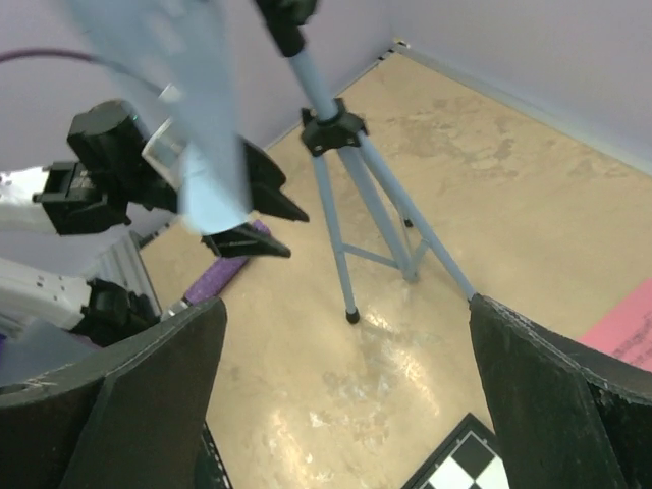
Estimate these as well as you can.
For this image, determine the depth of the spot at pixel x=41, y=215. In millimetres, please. 495 millimetres
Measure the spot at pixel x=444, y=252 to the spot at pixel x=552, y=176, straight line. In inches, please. 10.4 inches
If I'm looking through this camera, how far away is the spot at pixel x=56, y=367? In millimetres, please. 844 millimetres
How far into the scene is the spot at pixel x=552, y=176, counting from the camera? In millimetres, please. 643 millimetres
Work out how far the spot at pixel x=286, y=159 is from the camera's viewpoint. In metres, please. 0.918 metres
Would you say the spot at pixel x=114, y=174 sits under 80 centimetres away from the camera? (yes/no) yes
